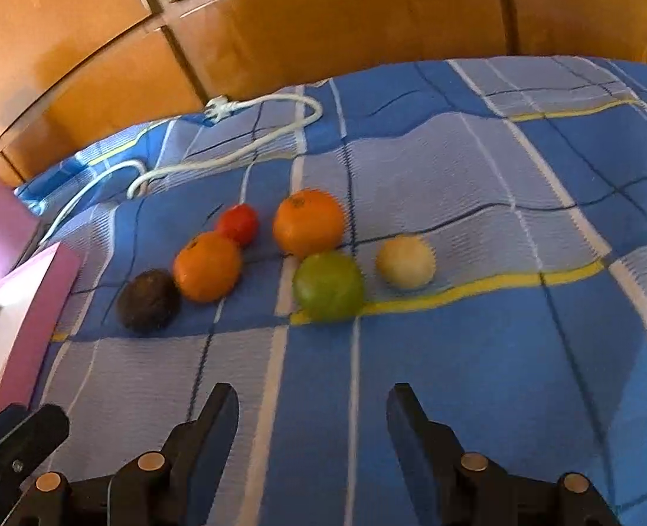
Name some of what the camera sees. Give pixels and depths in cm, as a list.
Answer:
- fruits (215, 266): 19.1 cm
- checked bedspread (496, 354): 13.2 cm

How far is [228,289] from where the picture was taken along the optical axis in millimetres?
199

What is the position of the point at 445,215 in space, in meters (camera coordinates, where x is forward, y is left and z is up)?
(0.193, -0.067, 0.027)

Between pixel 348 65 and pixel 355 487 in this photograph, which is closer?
pixel 355 487

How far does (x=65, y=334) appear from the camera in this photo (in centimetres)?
22.2

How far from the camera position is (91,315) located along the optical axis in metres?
0.227

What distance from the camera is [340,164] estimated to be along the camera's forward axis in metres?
0.256

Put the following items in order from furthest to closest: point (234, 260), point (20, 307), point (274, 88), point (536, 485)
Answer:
point (274, 88) > point (20, 307) > point (234, 260) > point (536, 485)

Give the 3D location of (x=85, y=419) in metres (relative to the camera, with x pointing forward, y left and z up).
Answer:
(0.164, 0.138, -0.088)

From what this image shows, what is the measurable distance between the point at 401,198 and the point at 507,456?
0.153m

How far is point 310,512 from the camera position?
10.9 centimetres

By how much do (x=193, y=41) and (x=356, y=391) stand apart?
0.419 m

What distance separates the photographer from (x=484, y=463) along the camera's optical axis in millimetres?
66

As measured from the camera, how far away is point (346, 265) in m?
0.158

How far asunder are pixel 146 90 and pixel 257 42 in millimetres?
158

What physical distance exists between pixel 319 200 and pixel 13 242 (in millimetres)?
403

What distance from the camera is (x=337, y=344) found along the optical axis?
0.160 meters

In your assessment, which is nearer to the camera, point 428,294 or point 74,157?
point 428,294
